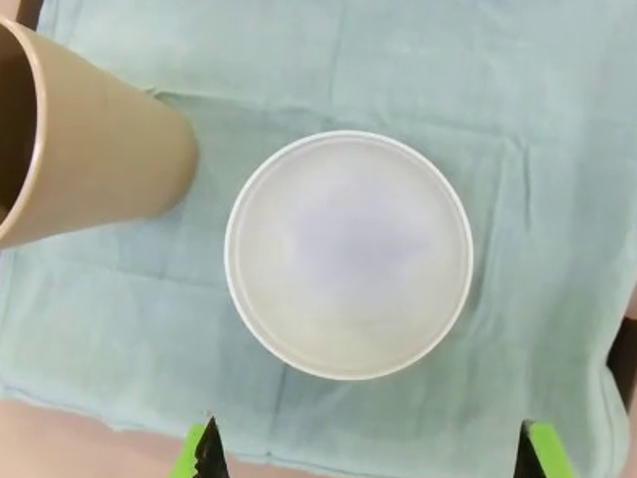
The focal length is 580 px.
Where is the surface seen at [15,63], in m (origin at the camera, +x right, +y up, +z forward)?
(-0.129, 0.075, 0.218)

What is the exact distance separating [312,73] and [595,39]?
0.15 metres

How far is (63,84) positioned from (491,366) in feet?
0.81

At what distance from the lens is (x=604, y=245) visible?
28.0 cm

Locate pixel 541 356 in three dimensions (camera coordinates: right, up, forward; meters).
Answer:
(0.120, -0.063, 0.296)

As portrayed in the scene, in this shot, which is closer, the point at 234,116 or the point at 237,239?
the point at 237,239

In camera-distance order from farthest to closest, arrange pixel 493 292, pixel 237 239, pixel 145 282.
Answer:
pixel 145 282 > pixel 493 292 > pixel 237 239

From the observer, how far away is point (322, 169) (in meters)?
0.29

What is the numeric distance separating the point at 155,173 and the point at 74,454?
22.0 centimetres

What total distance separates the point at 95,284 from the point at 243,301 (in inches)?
4.63

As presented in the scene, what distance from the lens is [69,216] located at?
0.21m

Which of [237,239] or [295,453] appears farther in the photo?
[295,453]

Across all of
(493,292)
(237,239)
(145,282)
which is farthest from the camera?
(145,282)

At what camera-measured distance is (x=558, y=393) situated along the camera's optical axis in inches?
11.30

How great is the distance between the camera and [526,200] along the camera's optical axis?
297 mm

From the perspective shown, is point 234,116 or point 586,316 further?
point 234,116

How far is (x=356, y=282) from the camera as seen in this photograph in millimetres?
309

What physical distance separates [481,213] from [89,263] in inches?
9.02

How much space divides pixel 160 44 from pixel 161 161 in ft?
0.31

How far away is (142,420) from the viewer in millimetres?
316

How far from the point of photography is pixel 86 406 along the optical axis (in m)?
0.32

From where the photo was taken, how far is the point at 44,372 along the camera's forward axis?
32.9 cm

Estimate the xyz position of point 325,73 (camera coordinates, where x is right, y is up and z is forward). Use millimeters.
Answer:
(3, 90, 309)
